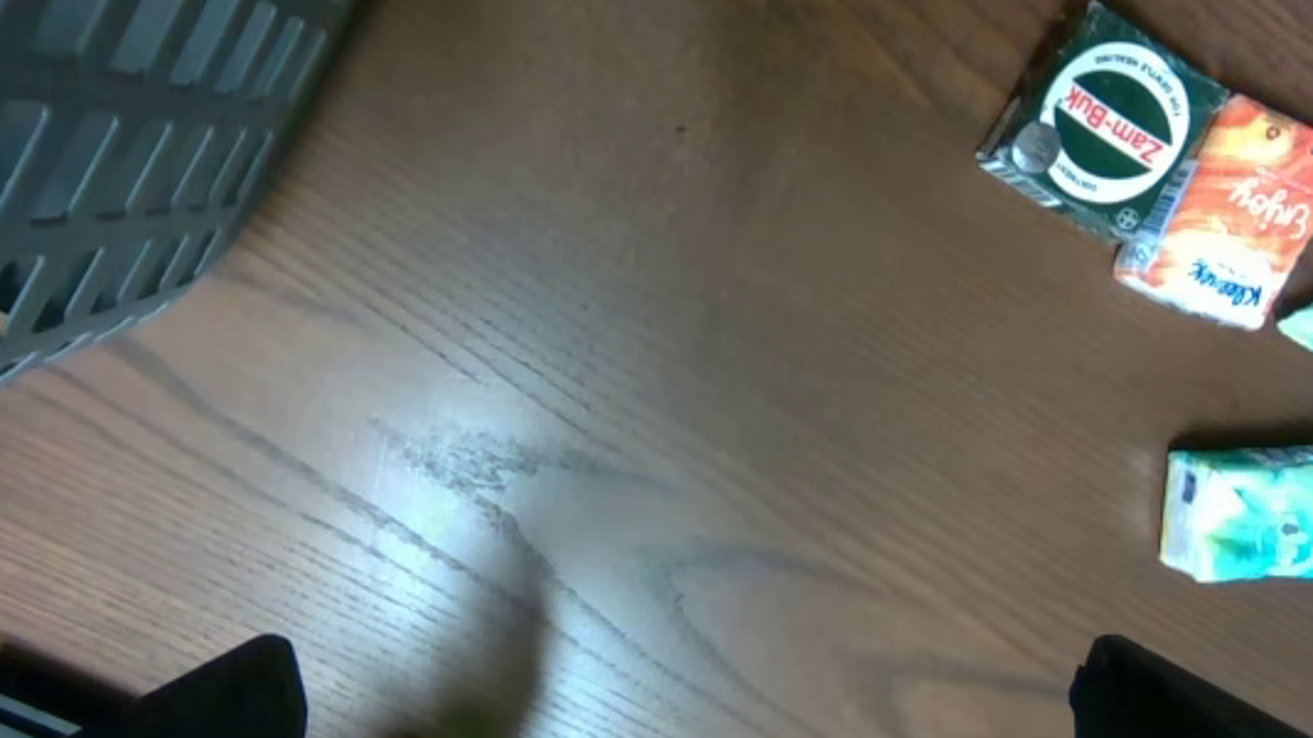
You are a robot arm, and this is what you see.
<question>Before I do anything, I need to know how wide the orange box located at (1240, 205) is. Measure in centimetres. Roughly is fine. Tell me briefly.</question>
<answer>roughly 5cm</answer>
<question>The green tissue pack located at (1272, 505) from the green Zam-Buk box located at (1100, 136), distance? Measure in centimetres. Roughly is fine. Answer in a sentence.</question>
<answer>I'd say 17cm.</answer>
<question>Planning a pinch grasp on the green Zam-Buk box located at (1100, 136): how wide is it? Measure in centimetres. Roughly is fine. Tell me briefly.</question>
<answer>roughly 7cm</answer>
